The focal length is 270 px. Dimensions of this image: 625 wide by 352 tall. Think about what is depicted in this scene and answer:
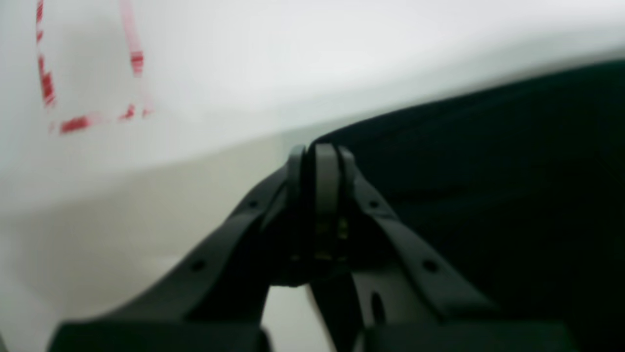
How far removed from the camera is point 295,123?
0.173 meters

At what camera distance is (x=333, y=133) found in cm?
16.6

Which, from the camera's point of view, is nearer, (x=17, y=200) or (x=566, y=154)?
(x=566, y=154)

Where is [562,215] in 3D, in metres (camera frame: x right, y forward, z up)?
(0.134, 0.143, -0.020)

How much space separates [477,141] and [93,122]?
0.845 ft

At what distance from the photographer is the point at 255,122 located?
0.176 metres

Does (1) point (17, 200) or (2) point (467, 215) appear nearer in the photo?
(2) point (467, 215)

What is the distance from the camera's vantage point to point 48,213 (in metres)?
0.202

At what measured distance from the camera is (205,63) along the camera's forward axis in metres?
0.178

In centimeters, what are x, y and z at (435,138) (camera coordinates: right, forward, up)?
(6.7, 15.0, 2.3)

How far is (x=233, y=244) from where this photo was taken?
0.224 feet

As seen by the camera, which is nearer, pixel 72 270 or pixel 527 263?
pixel 527 263

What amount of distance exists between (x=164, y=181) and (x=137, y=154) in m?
0.029

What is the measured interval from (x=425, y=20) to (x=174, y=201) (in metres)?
0.203

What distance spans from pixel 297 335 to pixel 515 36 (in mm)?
230

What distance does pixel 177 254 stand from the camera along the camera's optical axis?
18.7 centimetres

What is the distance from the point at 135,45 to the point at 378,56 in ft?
0.546

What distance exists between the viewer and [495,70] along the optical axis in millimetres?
155

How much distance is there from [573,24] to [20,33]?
0.378m

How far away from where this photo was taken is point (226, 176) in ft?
0.590

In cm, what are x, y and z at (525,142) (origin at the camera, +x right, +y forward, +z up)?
(11.5, 14.6, 2.0)
